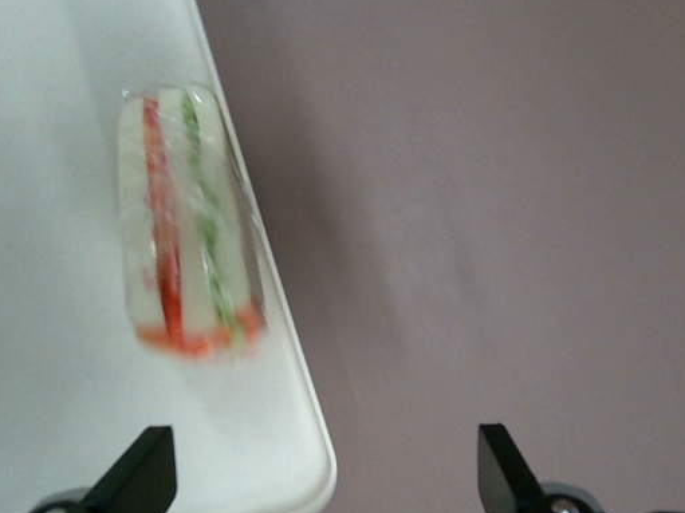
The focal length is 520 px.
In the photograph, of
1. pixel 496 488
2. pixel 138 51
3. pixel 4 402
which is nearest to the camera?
pixel 496 488

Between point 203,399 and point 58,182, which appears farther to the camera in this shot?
point 203,399

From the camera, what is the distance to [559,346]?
1.008 feet

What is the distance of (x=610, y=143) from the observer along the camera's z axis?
29.0cm

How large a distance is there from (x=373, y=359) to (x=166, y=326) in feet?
0.471

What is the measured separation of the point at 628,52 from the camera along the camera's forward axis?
11.15 inches

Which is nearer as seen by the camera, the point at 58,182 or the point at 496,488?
the point at 496,488

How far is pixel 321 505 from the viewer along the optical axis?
315mm

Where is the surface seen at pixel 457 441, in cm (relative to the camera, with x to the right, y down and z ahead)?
(7.1, 11.3, 31.4)

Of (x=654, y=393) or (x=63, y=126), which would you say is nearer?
(x=63, y=126)

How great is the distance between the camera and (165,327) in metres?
0.192

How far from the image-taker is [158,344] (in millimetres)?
195

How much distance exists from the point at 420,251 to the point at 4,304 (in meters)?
0.232

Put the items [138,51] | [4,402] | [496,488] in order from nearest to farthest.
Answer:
1. [496,488]
2. [138,51]
3. [4,402]

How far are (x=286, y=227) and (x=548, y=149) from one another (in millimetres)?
156

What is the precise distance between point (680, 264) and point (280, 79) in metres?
0.259

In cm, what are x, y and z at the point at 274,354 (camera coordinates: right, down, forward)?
(-3.9, 5.6, 29.8)

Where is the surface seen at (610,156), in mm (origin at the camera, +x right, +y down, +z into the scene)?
(155, -58, 291)

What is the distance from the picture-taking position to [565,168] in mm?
291

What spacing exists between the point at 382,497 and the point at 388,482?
10 millimetres

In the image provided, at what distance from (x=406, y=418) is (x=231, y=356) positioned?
110mm

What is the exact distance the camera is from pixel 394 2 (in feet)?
0.902

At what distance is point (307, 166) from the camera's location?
286 millimetres
